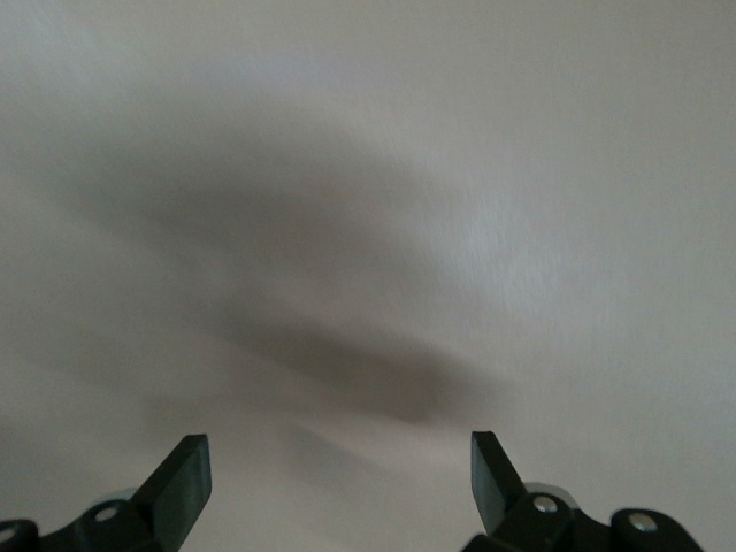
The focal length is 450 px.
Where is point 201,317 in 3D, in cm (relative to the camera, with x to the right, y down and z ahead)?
(-6.6, 1.6, 17.4)

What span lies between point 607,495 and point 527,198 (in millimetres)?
131

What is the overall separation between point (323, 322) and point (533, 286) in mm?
83

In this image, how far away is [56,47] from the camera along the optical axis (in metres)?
0.158

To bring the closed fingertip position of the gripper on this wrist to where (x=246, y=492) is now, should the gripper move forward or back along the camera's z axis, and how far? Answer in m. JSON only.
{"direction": "forward", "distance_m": 0.021}

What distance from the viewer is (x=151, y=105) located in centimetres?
16.2

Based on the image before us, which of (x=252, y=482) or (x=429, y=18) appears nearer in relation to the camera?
(x=429, y=18)

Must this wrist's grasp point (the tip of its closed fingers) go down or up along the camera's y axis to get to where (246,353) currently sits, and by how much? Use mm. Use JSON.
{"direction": "up", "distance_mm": 30}

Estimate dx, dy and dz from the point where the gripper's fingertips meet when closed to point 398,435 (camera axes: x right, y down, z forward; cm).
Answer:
(2.2, 0.5, 1.8)

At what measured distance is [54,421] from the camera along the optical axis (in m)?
0.179

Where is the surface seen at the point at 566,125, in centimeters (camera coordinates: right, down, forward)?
(7.3, -5.7, 16.6)

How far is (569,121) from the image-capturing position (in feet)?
0.542

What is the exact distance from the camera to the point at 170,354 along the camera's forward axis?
6.91 inches

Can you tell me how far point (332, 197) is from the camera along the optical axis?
168 mm

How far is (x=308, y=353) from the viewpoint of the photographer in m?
0.177

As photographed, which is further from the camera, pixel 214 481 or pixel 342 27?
pixel 214 481

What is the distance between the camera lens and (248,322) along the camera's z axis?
174 millimetres

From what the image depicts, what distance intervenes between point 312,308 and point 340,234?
31 mm

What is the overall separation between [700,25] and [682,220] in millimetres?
70

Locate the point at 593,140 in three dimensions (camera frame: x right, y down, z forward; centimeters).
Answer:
(8.4, -5.2, 16.6)

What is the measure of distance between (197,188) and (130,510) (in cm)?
10.8

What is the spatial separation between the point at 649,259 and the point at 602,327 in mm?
32

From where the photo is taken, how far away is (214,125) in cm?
16.3

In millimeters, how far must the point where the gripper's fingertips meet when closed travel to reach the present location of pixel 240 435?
46
